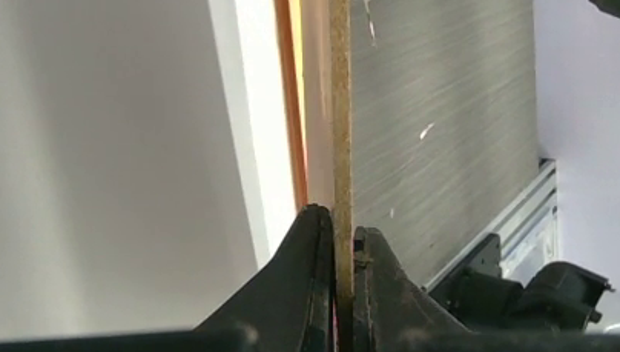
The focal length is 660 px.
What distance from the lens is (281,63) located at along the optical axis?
0.458 metres

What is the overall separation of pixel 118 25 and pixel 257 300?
301 millimetres

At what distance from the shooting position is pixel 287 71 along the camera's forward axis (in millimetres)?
465

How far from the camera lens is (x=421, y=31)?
60.3cm

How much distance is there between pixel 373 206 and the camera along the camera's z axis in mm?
577

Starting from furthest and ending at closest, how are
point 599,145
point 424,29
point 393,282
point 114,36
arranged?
point 599,145 → point 424,29 → point 114,36 → point 393,282

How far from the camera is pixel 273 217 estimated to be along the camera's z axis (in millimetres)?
480

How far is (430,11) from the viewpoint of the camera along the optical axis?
61.2 cm

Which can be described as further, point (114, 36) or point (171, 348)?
point (114, 36)

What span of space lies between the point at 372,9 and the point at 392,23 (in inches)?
1.33

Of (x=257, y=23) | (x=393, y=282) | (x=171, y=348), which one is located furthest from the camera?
(x=257, y=23)

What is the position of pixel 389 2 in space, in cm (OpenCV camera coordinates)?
(6.8, -14.8, 55.6)

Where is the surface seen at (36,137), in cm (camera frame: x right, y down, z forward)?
(-13.3, -1.9, 33.6)

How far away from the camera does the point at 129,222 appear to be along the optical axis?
1.256 feet

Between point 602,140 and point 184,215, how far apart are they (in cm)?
65.7

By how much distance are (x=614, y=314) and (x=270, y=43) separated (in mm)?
411

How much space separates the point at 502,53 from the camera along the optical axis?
74.8 cm

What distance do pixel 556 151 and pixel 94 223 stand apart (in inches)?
28.25

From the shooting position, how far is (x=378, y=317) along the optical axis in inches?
3.40

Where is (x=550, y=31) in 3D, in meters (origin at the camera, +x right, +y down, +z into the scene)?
(0.317, -0.190, 0.842)

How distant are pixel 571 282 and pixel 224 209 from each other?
1.231ft

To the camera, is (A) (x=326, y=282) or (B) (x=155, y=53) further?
(B) (x=155, y=53)

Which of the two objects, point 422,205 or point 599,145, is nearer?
point 422,205
